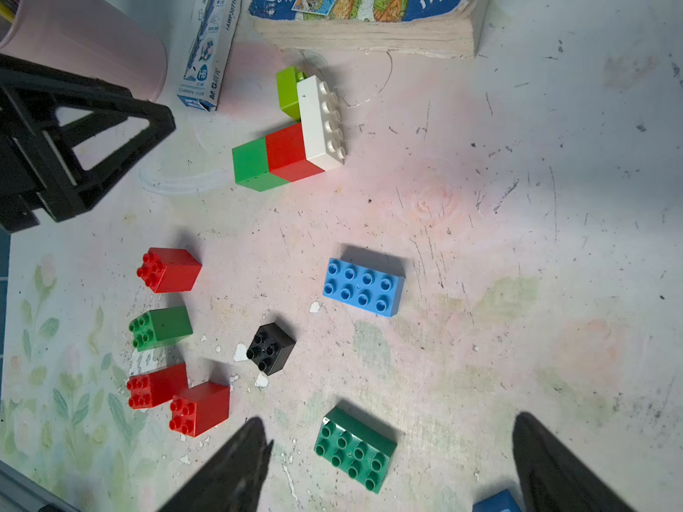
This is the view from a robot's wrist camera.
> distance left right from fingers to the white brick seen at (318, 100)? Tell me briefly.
Estimate: 2.3 inches left.
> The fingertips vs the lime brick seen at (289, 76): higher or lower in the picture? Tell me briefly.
In the picture, the fingertips appear lower than the lime brick seen at (289, 76).
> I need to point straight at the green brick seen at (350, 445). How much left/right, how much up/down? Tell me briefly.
Slide 1.1 inches left and 6.0 inches down.
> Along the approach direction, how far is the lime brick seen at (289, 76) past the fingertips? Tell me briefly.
I'd say 9.6 inches.
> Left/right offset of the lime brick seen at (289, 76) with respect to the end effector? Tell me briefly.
For the lime brick seen at (289, 76): 3.4 inches left.
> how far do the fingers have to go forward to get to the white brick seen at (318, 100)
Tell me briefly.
Approx. 8.7 inches.
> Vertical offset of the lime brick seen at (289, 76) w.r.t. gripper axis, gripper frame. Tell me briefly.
A correction of 4.1 inches up.
